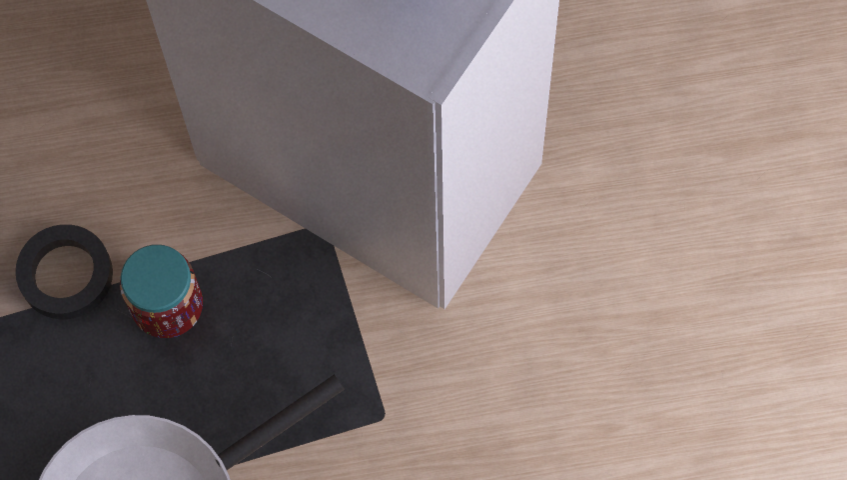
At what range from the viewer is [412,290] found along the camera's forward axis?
2.433 meters

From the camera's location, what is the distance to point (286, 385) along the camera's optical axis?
240.3cm

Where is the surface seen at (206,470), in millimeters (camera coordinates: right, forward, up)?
(-257, 2352, -273)

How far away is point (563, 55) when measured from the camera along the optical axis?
2550 millimetres

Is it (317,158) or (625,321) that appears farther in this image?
(625,321)

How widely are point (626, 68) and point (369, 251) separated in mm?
426

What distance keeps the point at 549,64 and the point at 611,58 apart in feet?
1.158

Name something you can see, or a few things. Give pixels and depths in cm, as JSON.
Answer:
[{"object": "jar", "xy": [161, 291], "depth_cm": 233.3}]

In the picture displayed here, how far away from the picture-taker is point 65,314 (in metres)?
2.419

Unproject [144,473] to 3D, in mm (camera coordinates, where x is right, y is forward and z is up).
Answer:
(-333, 2364, -278)

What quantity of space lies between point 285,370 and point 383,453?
0.519 ft

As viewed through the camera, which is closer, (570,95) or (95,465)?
(95,465)

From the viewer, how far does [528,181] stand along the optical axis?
8.149ft

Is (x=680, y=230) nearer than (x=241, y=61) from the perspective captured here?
No

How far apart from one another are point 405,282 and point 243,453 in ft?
0.950

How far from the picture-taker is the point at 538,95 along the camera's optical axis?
7.379ft

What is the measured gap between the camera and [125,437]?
2.365 m

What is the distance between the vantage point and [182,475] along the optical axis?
2.363 meters
